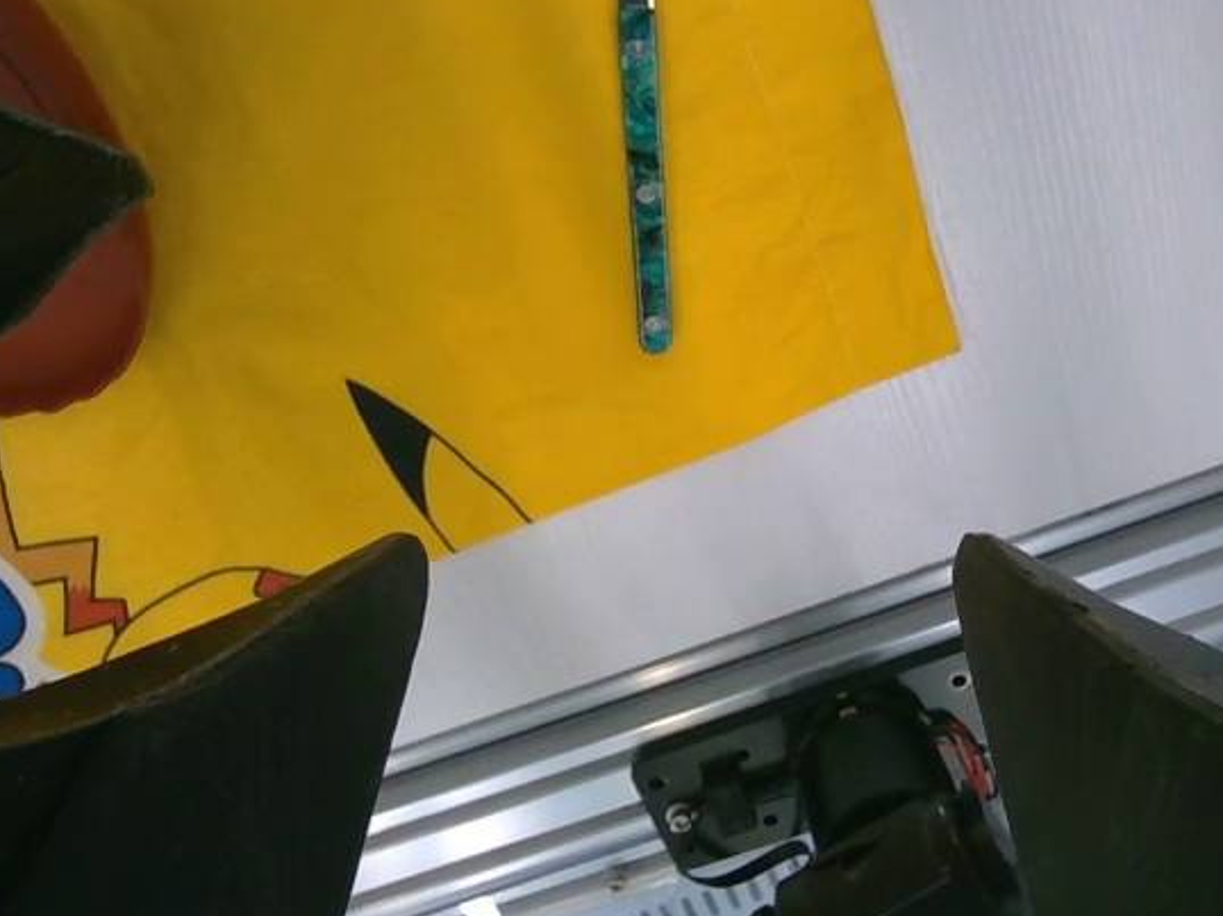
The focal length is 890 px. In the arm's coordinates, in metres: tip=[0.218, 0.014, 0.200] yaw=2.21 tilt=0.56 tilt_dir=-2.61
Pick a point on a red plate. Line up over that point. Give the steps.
Red plate: at (76, 346)
Spot straight below the gripper: (658, 321)
Error right in the picture ≈ -0.201 m
Error up in the picture ≈ -0.007 m
Picture right, in the arm's axes = (cos(yaw), sin(yaw)) = (cos(2.21), sin(2.21)) = (-0.597, 0.803)
Picture up, in the arm's axes = (-sin(yaw), cos(yaw)) = (-0.803, -0.597)
Move = error right · picture right + error up · picture up = -0.201 · (-0.597, 0.803) + (-0.007) · (-0.803, -0.597) = (0.126, -0.157) m
Goal = tip + move = (0.218, 0.014) + (0.126, -0.157) = (0.344, -0.143) m
Length of the move = √(0.126² + (-0.157)²) = 0.201 m
Lined up already (within 0.02 m)? 0.201 ≥ 0.02, so no
